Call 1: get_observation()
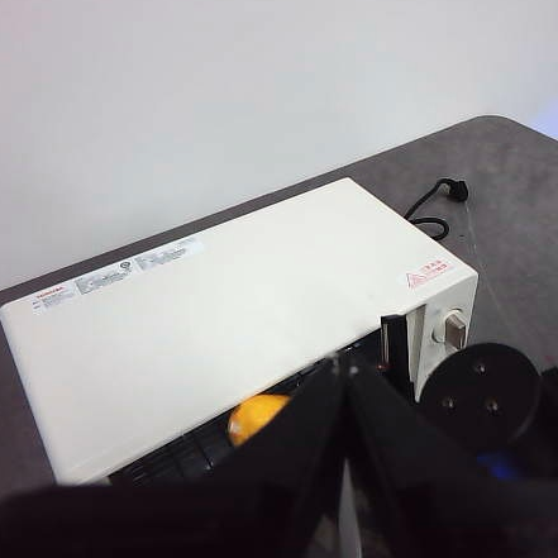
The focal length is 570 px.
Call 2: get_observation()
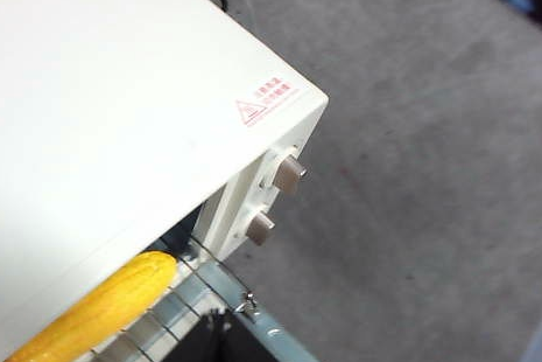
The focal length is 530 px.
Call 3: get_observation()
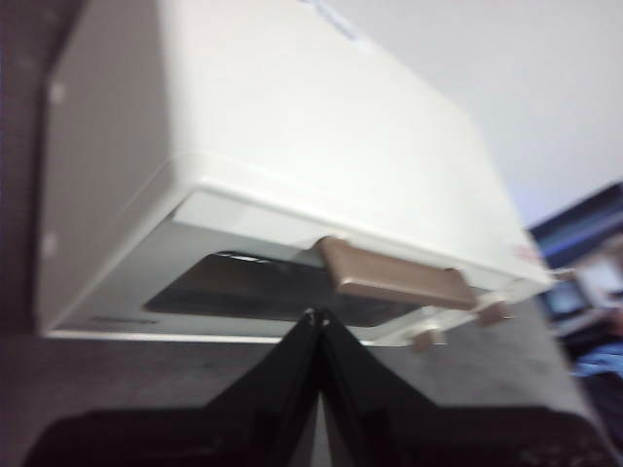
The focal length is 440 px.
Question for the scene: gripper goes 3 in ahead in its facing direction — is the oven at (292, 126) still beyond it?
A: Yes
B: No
A
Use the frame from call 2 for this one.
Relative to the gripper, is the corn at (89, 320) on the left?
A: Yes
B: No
A
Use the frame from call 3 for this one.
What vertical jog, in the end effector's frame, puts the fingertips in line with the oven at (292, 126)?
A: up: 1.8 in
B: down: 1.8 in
A
